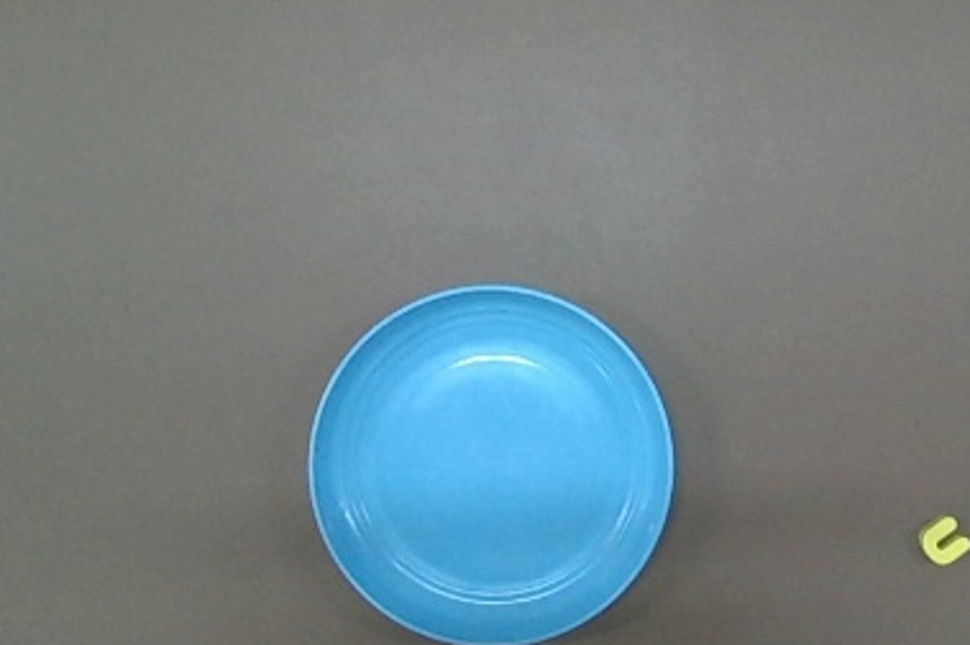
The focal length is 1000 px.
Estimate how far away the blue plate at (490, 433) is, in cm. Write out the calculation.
Actual span ≈ 19.6 cm
Opposite edges: (310, 467), (671, 467)
Span in pixels = 671 - 310 = 361 px
Depth = focal length · actual span / span in pixels = 1000 · 19.6 / 361 = 54.3 cm
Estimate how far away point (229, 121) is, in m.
0.552
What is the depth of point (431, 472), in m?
0.553
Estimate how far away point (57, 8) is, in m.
0.547
